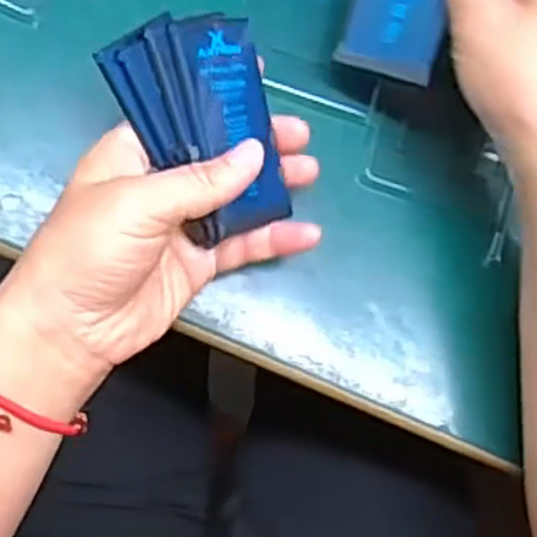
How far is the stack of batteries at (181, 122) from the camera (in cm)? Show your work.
Endpoints: (160, 15), (244, 234)
Real span ≈ 9.6 cm
Apparent span = √((244 − 160)² + (234 − 15)²) = 235 px
Focal length ≈ 830 px
Depth = focal length × real span / apparent span = 830 × 9.6 / 235 = 33.9 cm
